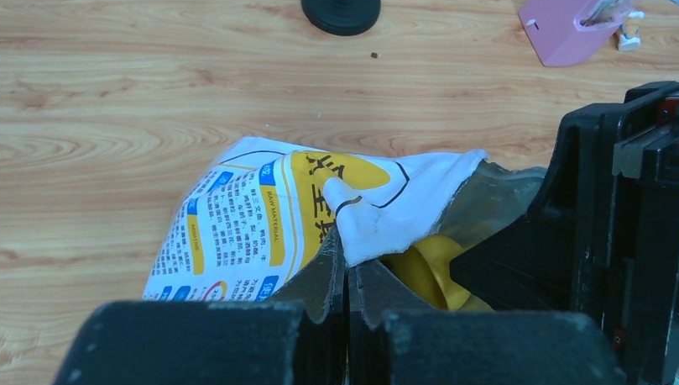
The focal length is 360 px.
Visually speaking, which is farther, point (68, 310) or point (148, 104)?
point (148, 104)

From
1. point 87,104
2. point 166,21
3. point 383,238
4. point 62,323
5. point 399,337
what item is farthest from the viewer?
point 166,21

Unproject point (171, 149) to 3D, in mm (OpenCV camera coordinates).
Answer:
(-188, -48, 411)

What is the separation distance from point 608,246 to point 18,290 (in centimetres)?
46.3

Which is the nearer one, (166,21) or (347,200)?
(347,200)

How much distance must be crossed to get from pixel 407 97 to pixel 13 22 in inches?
18.79

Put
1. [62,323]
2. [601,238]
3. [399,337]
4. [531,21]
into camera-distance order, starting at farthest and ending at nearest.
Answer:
[531,21], [62,323], [601,238], [399,337]

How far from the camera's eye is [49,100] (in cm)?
41.0

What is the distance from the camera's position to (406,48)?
0.49 metres

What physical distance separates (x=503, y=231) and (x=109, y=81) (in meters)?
0.46

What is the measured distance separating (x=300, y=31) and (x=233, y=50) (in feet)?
0.30

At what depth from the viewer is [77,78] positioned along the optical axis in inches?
16.61

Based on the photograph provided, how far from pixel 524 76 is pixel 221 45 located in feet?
1.36

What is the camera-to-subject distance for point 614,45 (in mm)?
549

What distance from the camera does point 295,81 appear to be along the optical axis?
458 mm

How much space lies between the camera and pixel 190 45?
454 millimetres

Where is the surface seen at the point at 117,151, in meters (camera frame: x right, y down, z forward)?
(-0.243, -0.045, 0.402)

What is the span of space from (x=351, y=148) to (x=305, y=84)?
0.10 m

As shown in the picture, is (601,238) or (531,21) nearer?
(601,238)

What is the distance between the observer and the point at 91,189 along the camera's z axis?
386mm

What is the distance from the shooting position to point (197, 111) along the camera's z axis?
42.8 cm

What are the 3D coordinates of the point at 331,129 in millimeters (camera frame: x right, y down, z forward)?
(-9, -77, 444)

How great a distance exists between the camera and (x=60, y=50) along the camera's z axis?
1.408ft
